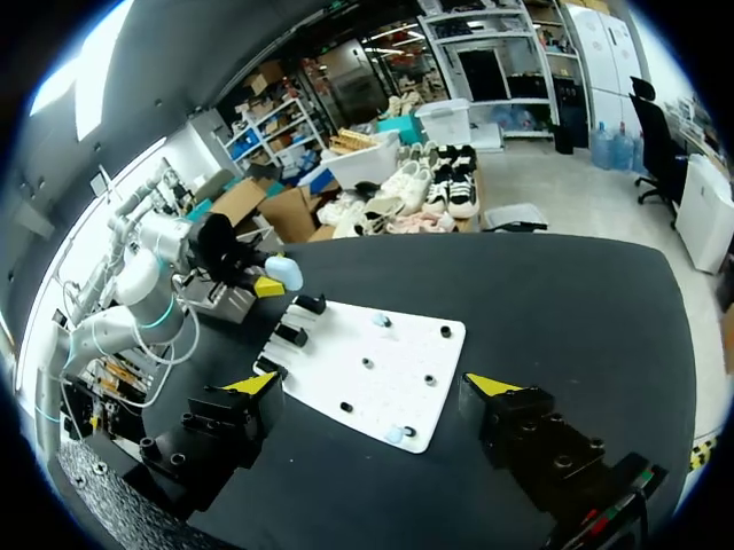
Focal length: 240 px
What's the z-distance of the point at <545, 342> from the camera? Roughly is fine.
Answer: Roughly 219mm.
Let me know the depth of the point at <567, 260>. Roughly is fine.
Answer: Estimated at 265mm.
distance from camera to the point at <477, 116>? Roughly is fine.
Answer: Somewhere near 2219mm.
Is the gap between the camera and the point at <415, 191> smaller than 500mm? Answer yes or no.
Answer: No.
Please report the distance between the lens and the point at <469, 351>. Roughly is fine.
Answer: The depth is 255mm.
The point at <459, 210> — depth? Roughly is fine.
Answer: That's 756mm.
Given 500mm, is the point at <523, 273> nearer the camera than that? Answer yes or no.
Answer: Yes.
